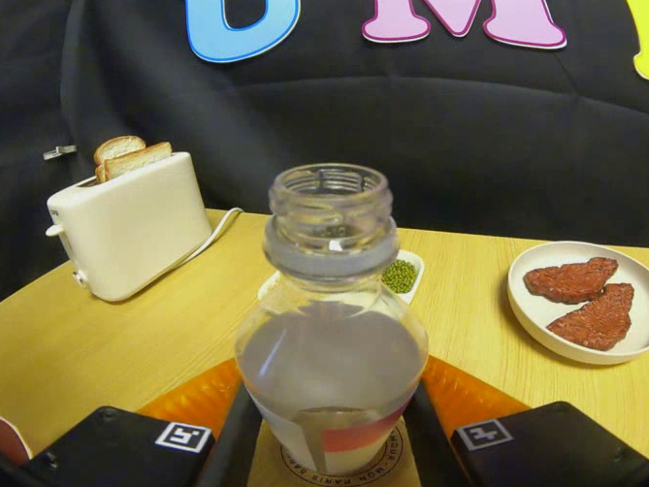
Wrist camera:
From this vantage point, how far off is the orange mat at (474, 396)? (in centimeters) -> about 9.3 centimetres
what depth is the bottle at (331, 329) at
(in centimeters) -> about 8.8 centimetres
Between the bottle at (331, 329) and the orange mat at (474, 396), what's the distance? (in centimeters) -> about 6.3 centimetres
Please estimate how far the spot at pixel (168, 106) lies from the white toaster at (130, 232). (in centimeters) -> about 45.5 centimetres
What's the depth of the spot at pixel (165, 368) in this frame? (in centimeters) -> about 24.7 centimetres
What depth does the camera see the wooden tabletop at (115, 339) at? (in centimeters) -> about 28.8 centimetres
